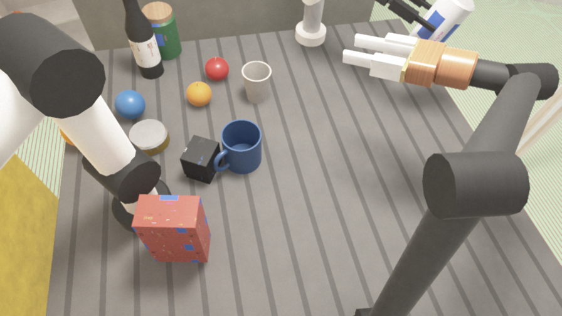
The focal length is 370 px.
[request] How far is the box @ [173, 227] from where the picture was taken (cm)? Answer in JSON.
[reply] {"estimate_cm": 56.0}
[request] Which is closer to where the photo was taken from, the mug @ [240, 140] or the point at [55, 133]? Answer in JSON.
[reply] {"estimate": "mug @ [240, 140]"}
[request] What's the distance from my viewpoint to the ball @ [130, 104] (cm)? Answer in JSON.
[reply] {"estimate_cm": 82.5}
